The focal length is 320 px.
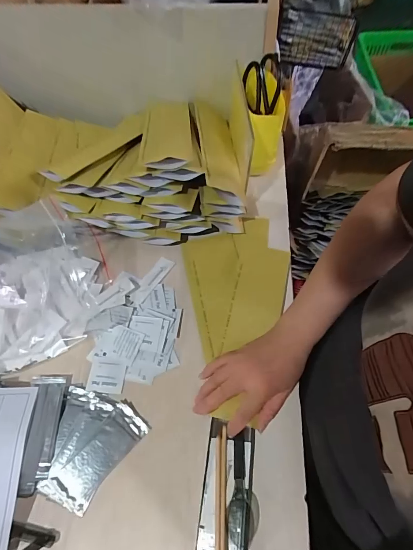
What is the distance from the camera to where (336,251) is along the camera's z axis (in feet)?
1.28

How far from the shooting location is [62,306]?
48.4cm

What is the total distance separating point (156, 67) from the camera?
63.5 cm

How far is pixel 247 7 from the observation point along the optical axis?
546 mm

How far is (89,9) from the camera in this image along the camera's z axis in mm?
575

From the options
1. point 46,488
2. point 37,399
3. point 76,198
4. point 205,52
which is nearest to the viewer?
point 46,488

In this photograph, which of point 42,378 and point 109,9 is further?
point 109,9

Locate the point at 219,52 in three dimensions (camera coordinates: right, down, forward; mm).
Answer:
(25, -399, 620)

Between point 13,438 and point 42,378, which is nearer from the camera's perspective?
point 13,438

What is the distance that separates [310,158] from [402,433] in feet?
3.17

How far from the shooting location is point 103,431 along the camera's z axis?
1.276ft

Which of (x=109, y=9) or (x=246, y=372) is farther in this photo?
(x=109, y=9)

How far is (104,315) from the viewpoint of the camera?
479 mm

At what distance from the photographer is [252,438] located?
37.5 centimetres

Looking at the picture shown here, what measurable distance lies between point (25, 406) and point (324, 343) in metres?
0.39

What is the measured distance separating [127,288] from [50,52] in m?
0.46

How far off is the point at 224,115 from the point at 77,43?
290 millimetres

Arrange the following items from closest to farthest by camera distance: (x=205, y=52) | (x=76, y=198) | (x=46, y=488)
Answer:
(x=46, y=488)
(x=76, y=198)
(x=205, y=52)

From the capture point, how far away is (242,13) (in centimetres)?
55.3

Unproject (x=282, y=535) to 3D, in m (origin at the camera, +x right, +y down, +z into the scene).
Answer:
(0.085, 0.292, 0.323)

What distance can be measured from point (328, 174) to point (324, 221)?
251 millimetres

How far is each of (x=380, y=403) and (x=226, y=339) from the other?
0.23 m

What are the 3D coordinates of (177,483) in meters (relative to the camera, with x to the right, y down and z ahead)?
(-0.036, 0.262, 0.371)
